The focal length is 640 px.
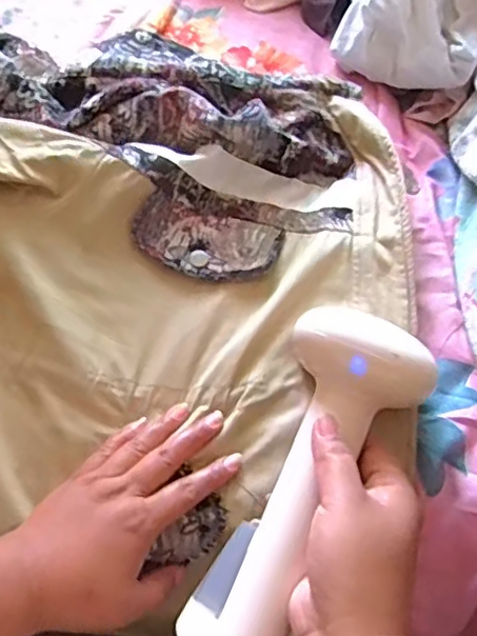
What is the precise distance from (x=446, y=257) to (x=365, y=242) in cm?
7.2

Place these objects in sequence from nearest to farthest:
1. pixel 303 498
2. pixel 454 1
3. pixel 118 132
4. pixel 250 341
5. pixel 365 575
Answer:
pixel 365 575 < pixel 303 498 < pixel 250 341 < pixel 118 132 < pixel 454 1

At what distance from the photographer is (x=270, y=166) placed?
0.60m

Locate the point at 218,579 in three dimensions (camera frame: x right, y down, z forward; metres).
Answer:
(-0.013, 0.158, 0.405)

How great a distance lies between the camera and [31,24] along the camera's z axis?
708 mm

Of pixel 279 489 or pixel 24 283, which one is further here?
pixel 24 283

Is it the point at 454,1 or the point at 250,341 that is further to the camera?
the point at 454,1

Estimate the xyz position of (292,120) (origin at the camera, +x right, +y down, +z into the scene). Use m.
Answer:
(0.052, -0.189, 0.595)

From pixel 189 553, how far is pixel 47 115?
1.241 feet

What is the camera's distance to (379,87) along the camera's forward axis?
2.228ft

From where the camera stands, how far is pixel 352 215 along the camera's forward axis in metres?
0.55

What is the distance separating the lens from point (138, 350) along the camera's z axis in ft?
1.71

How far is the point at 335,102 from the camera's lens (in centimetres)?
61.3

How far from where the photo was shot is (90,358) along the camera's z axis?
504mm

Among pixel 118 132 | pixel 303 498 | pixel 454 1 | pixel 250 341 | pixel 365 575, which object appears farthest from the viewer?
pixel 454 1

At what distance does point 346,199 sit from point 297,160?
6.3cm

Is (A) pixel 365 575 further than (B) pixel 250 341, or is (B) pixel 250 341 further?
(B) pixel 250 341

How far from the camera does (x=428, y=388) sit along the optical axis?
0.41 meters

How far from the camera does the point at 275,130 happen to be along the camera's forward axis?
558mm

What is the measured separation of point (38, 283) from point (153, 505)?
0.20 m

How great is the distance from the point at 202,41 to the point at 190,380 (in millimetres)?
426

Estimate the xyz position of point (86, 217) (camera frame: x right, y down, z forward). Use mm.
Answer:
(-128, -85, 529)

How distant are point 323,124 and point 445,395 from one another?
0.28 m
